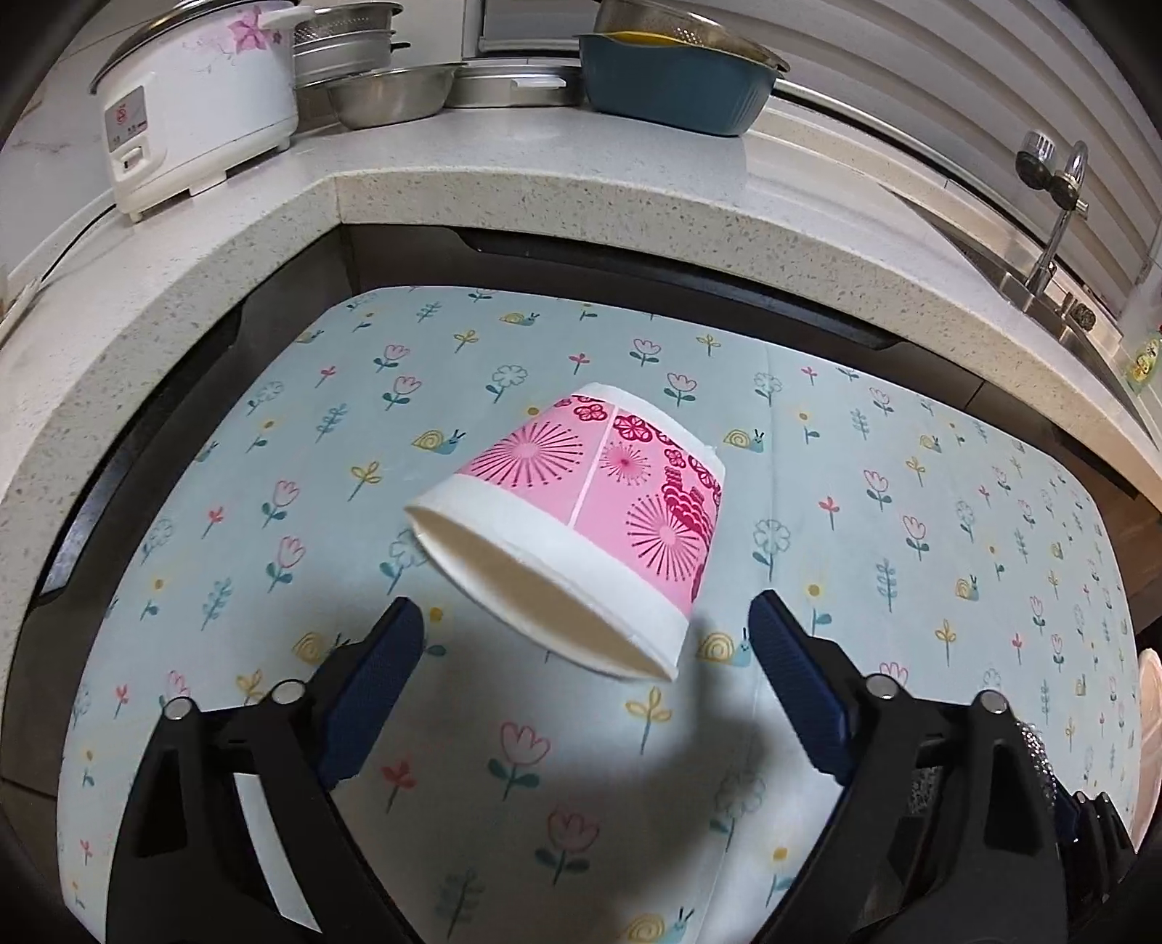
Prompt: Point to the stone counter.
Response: (509,182)

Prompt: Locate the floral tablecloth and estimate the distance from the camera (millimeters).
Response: (908,509), 175 millimetres

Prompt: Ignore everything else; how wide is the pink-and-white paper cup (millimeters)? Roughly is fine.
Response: 78

